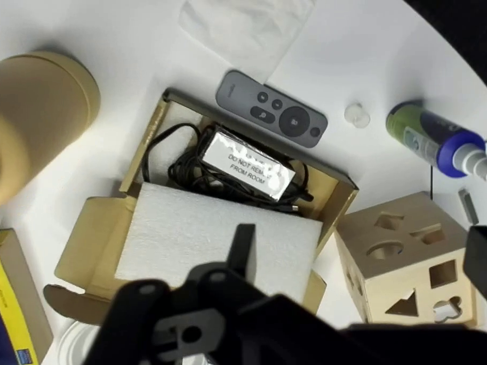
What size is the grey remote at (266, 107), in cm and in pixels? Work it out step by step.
Actual size ≈ 13.9 cm
Endpoints: (221, 84), (321, 136)
Size in pixels = sqrt((321 - 221)^2 + (136 - 84)^2) = 113 px
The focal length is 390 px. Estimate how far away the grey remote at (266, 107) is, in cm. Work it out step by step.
Distance = focal length * actual size / size in pixels = 390 * 13.9 / 113 = 48.0 cm
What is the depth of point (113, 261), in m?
0.454
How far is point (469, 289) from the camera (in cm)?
49.6
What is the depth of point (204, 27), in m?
0.427
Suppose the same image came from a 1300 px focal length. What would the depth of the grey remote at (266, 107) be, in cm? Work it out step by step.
Distance = focal length * actual size / size in pixels = 1300 * 13.9 / 113 = 159.9 cm
